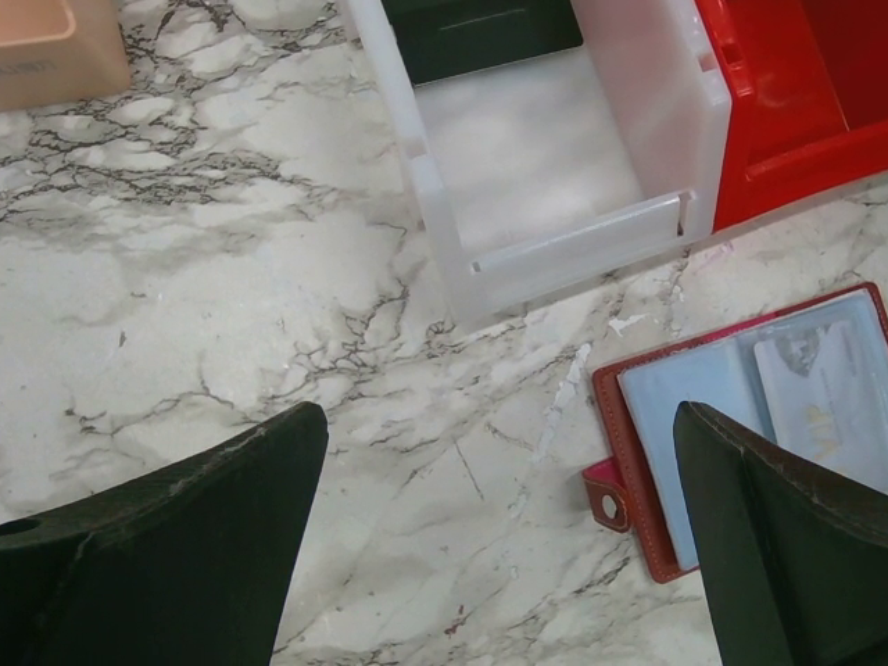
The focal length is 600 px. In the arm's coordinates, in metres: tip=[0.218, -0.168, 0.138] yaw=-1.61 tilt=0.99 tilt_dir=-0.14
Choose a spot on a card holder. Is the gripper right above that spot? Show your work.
Card holder: pixel (708, 371)
Where the gripper would land: (471, 413)
Gap right in the image ≈ 0.111 m
Gap up in the image ≈ 0.020 m
Image right, in the arm's axes = (cos(yaw), sin(yaw)) = (cos(-1.61), sin(-1.61)) = (-0.039, -0.999)
Image up, in the arm's axes = (-sin(yaw), cos(yaw)) = (0.999, -0.039)
Move = gap right × image right + gap up × image up = 0.111 × (-0.039, -0.999) + 0.020 × (0.999, -0.039) = (0.016, -0.112) m
New position = tip + move = (0.218, -0.168) + (0.016, -0.112) = (0.234, -0.280) m
Distance to move = √(0.016² + (-0.112)²) = 0.113 m
Lined up (within 0.02 m)? 0.113 ≥ 0.02, so no
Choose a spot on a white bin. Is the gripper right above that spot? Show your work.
White bin: pixel (564, 144)
Where the gripper would land: (471, 413)
Gap right in the image ≈ 0.043 m
Gap up in the image ≈ 0.128 m
Image right, in the arm's axes = (cos(yaw), sin(yaw)) = (cos(-1.61), sin(-1.61)) = (-0.039, -0.999)
Image up, in the arm's axes = (-sin(yaw), cos(yaw)) = (0.999, -0.039)
Move = gap right × image right + gap up × image up = 0.043 × (-0.039, -0.999) + 0.128 × (0.999, -0.039) = (0.126, -0.048) m
New position = tip + move = (0.218, -0.168) + (0.126, -0.048) = (0.344, -0.216) m
Distance to move = √(0.126² + (-0.048)²) = 0.135 m
Lined up (within 0.02 m)? 0.135 ≥ 0.02, so no
